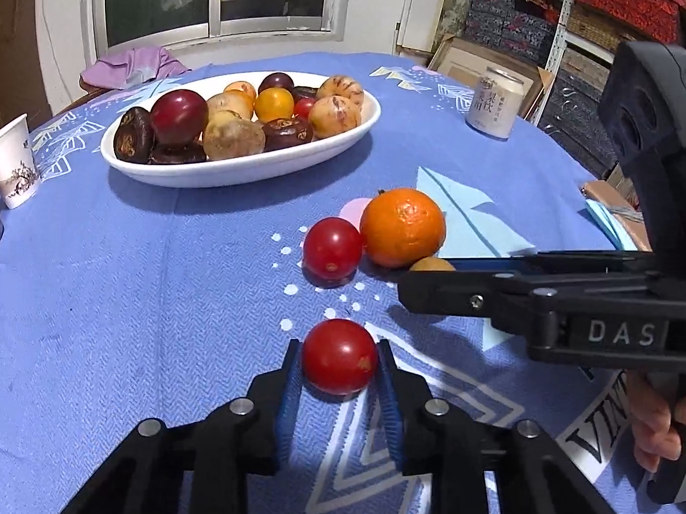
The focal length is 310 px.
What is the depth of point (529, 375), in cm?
13.0
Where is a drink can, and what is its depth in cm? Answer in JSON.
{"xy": [494, 104], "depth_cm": 30.1}
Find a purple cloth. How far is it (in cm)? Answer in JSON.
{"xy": [134, 67], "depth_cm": 66.5}
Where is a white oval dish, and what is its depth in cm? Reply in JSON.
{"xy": [243, 174], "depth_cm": 16.9}
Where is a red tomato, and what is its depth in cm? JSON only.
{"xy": [331, 248], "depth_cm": 14.1}
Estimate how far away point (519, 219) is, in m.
0.218
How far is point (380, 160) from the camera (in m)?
0.246
